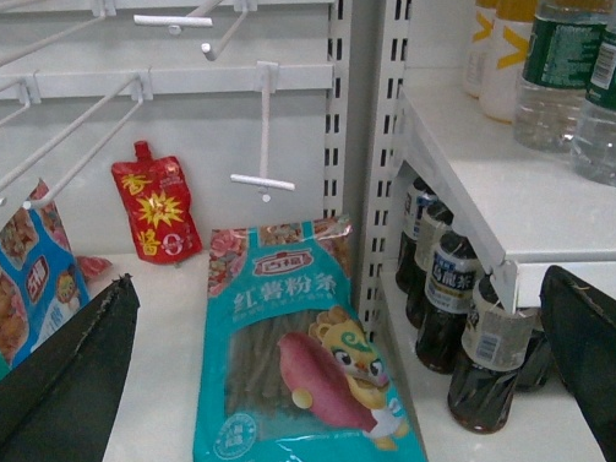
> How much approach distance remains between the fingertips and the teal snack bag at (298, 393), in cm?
21.8
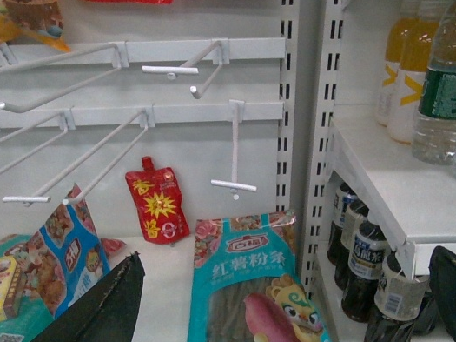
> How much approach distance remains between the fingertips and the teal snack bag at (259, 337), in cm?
21.7
